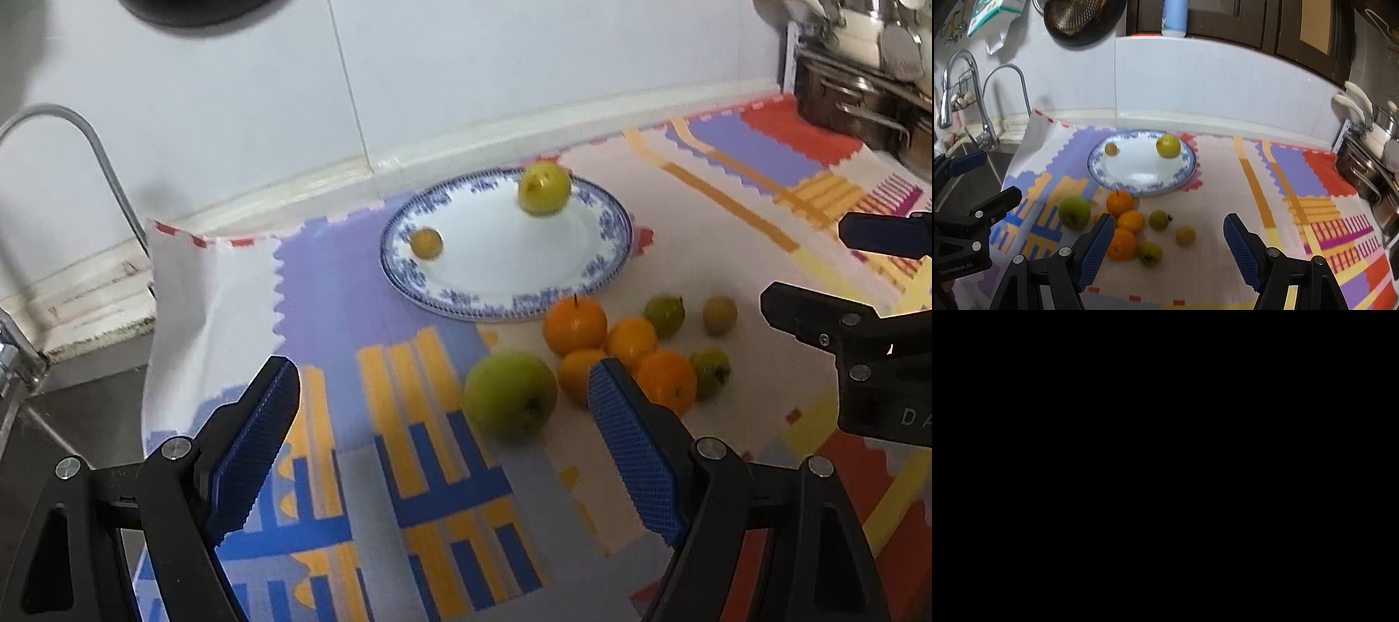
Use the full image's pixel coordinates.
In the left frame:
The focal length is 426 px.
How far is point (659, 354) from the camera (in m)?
0.205
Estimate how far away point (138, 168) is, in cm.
35.5
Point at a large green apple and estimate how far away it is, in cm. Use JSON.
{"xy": [507, 398], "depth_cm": 19.8}
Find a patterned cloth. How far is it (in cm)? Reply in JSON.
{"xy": [338, 304], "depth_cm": 33.9}
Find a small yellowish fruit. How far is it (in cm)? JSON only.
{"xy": [718, 314], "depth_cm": 23.6}
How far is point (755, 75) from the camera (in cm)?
52.9
